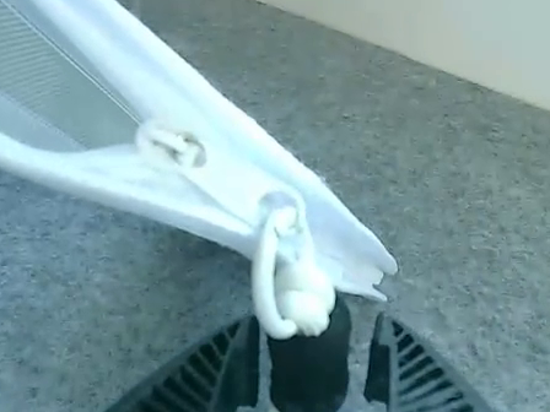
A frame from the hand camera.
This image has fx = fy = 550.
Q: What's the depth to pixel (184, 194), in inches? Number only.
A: 5.0
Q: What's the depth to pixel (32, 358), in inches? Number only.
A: 10.0
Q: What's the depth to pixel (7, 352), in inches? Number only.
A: 10.1
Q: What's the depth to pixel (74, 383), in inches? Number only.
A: 9.6
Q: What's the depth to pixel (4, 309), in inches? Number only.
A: 10.8
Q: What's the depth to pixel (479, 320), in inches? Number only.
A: 10.9
